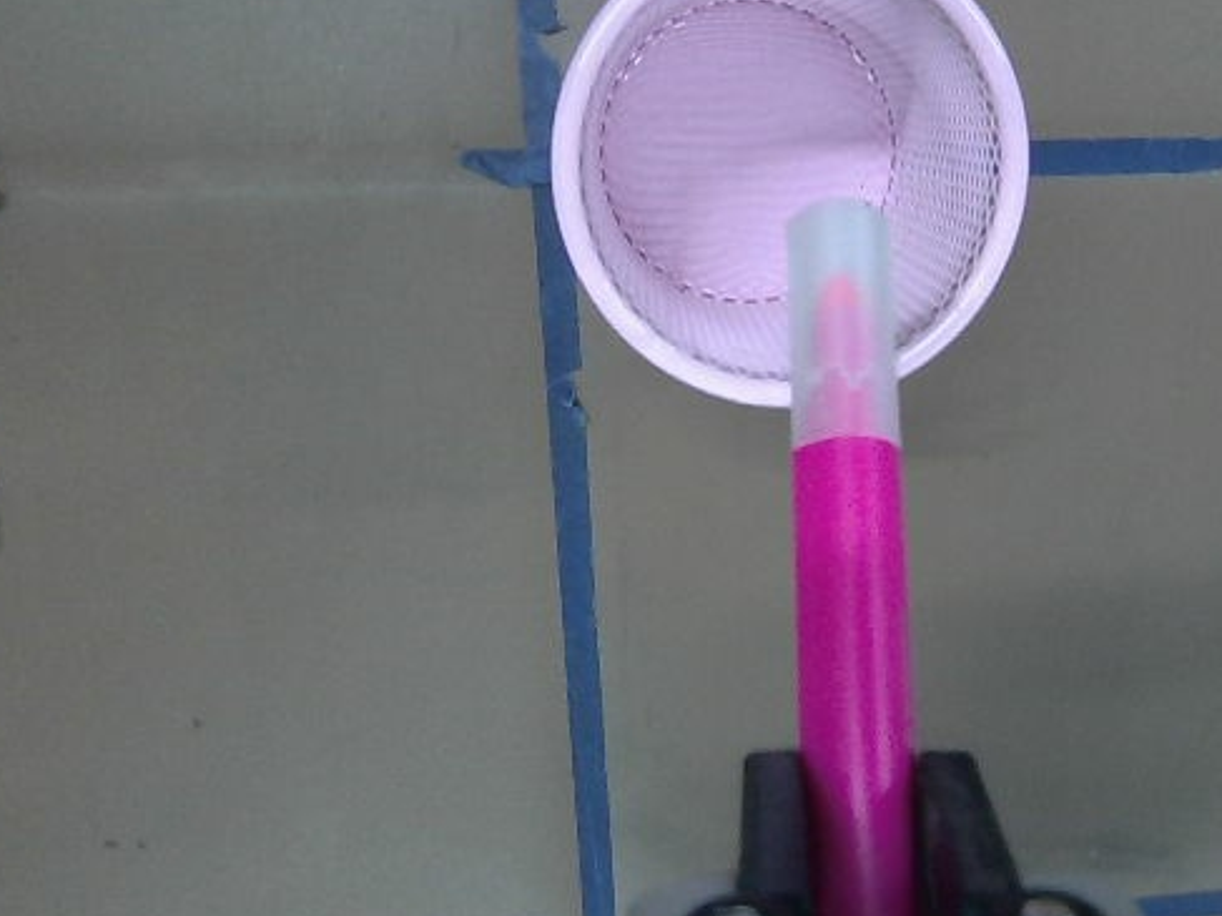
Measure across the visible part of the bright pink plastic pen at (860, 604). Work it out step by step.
True size ≈ 1.5 cm
Edge pixels: (796, 608), (906, 602)
Apparent size = √((906 - 796)² + (608 - 602)²) = 110 px
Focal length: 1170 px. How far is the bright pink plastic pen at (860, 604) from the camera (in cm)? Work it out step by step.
Distance from the camera = focal length × true size / apparent size = 1170 × 1.5 / 110 = 16.0 cm
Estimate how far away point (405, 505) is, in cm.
32.4
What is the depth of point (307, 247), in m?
0.305
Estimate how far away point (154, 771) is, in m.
0.334
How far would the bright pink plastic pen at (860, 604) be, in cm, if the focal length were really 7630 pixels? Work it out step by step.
Distance from the camera = focal length × true size / apparent size = 7630 × 1.5 / 110 = 104.0 cm
